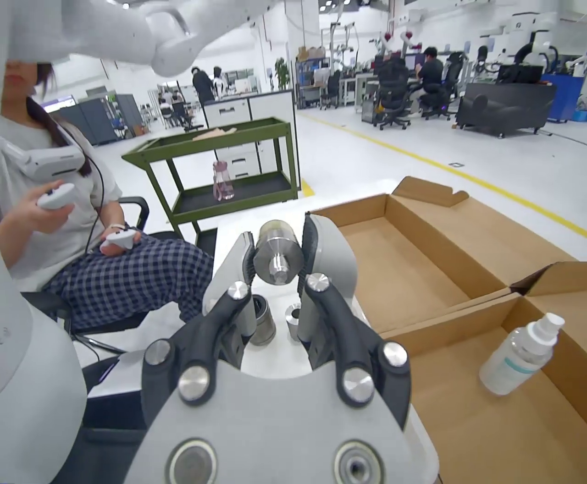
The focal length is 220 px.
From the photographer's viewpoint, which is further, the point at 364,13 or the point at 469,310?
the point at 364,13

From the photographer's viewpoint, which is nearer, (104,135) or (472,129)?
(472,129)

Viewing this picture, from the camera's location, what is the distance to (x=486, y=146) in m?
2.487

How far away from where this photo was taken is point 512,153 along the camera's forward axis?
225.6 cm

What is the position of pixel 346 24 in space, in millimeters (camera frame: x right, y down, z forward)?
(1584, -5248, 5173)

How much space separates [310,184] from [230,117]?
96.6 cm

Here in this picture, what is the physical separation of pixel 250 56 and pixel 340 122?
291.2cm

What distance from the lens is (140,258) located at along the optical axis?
550 mm

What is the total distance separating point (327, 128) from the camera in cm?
428.6

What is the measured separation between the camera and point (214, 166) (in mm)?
1206

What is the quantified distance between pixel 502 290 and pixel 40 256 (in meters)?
0.903

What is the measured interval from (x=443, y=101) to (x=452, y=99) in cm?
19.4

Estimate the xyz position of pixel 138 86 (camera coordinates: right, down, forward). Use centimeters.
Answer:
(-341.0, -346.3, 497.9)

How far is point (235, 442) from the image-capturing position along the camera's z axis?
0.047m

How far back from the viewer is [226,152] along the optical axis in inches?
76.25

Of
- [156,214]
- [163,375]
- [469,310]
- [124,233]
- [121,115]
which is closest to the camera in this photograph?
[163,375]

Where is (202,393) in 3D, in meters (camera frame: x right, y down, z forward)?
(-0.020, 0.040, 0.054)

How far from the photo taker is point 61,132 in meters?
0.497

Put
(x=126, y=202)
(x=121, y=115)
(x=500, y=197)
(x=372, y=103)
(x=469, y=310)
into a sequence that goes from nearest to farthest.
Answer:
(x=469, y=310)
(x=126, y=202)
(x=500, y=197)
(x=372, y=103)
(x=121, y=115)

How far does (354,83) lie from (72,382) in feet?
21.359

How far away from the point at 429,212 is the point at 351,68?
6.236 m

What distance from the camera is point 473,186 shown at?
1.783m

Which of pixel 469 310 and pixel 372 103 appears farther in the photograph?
pixel 372 103
